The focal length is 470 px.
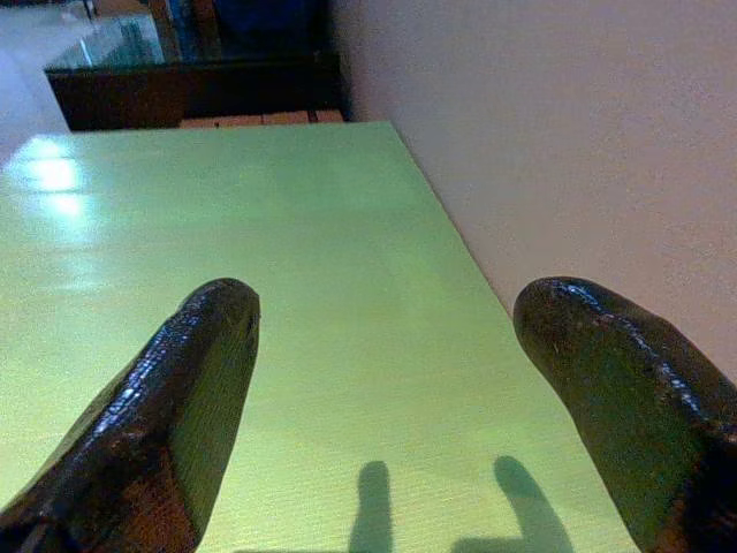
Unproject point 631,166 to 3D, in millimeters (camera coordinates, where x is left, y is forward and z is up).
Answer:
(-114, 201, 48)

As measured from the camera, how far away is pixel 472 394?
283 mm

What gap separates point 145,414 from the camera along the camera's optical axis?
0.196ft

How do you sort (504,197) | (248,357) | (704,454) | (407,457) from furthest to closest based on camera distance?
1. (504,197)
2. (407,457)
3. (248,357)
4. (704,454)

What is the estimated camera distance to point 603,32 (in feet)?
0.675

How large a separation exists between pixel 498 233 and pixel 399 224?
4.46 inches

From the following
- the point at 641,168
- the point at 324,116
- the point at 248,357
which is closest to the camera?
the point at 248,357

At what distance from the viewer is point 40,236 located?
40.4 cm

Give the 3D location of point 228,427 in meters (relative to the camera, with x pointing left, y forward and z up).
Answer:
(0.025, 0.082, -0.027)

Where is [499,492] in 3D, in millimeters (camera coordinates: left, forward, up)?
(-66, 237, -111)

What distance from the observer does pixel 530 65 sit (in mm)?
266

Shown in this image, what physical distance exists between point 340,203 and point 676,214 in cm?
31.4

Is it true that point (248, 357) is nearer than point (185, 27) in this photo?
Yes

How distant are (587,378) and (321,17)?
1097mm

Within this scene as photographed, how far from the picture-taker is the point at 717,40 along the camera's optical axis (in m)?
0.156

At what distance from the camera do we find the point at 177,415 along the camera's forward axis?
62mm

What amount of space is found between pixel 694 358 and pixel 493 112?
282 mm

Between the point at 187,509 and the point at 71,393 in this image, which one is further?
the point at 71,393

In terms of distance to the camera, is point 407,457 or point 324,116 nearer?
point 407,457

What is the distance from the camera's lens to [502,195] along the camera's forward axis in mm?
321

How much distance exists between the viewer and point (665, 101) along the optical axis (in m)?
0.179

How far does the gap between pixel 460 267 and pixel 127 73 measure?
0.763 m

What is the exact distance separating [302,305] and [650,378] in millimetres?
289
